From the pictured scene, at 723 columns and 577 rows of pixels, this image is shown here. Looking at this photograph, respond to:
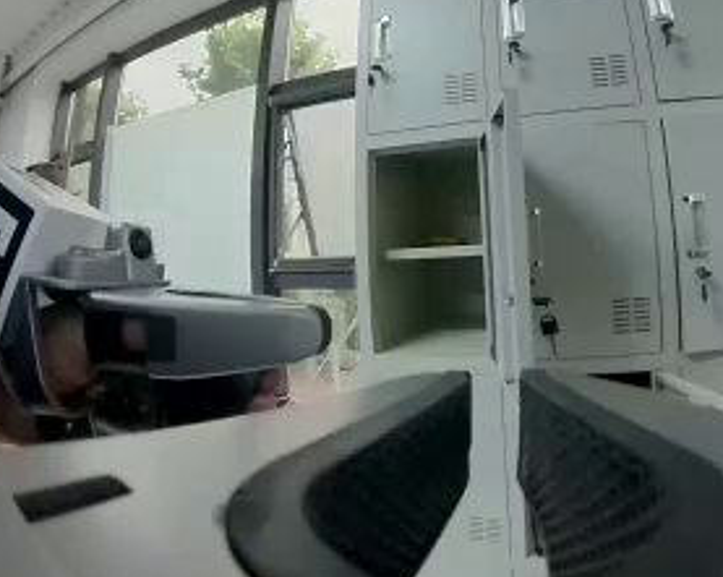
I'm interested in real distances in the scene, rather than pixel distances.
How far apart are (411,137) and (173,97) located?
239.2 centimetres

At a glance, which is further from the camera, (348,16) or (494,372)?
(348,16)

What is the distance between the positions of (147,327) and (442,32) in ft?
2.585

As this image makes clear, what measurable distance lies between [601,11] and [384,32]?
47.3cm

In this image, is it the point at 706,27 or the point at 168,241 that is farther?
the point at 168,241

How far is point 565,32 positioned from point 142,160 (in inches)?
107.29

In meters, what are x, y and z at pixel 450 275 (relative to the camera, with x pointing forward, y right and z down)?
(1.067, 0.237, -0.031)

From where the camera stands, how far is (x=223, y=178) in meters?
2.117

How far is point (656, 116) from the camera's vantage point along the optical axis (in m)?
0.502

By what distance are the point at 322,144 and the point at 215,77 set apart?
104.9 cm

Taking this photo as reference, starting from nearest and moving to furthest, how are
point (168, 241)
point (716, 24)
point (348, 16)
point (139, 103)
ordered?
point (716, 24) < point (348, 16) < point (168, 241) < point (139, 103)

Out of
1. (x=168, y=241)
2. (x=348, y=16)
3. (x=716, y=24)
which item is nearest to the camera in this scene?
(x=716, y=24)

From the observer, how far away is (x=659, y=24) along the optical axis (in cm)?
46.5

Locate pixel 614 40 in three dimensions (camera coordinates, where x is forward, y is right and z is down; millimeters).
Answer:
(516, 445, -444)

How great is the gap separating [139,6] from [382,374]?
2866 millimetres

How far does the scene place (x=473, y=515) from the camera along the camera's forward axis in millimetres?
772

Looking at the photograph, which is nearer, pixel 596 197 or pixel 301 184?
pixel 596 197

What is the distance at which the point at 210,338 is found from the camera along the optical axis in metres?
0.173

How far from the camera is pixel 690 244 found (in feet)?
1.639

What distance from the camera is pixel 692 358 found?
531mm

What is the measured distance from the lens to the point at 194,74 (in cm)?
234.8

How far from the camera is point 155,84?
258.7cm

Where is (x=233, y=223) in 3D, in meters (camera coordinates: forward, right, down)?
(2.092, -0.669, -0.314)
